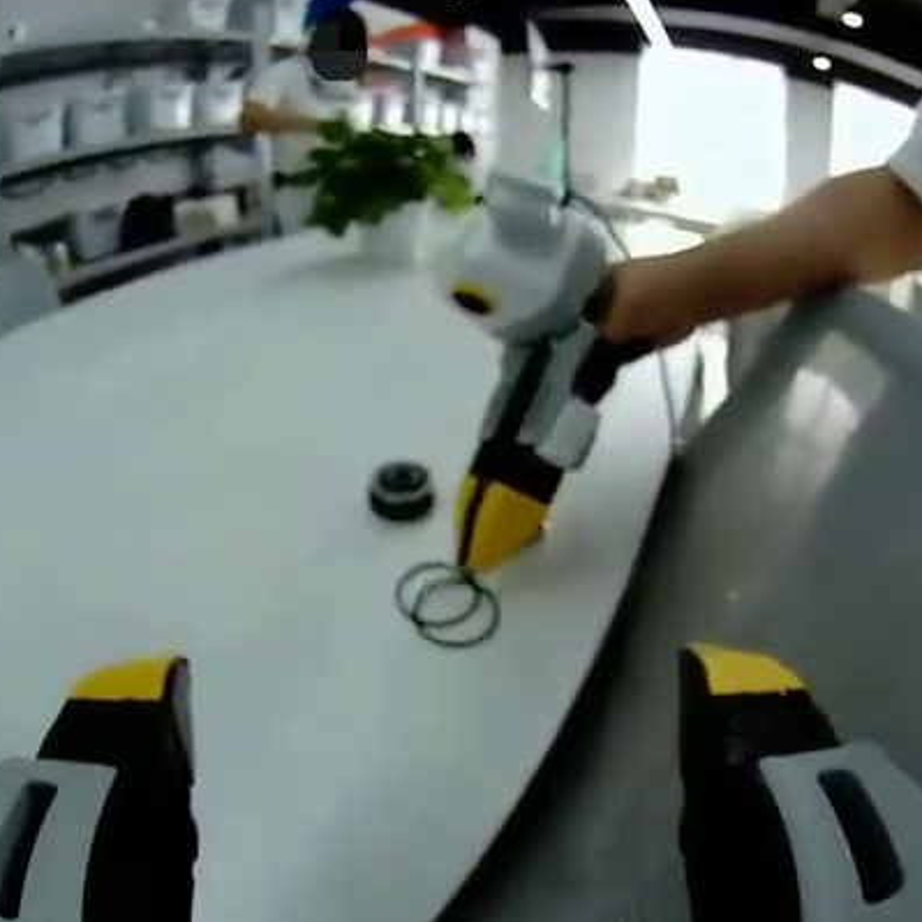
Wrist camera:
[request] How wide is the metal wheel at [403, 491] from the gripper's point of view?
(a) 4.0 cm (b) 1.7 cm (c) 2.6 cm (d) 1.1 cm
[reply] (a)
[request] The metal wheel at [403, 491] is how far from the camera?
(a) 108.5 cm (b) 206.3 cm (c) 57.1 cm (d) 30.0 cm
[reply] (d)
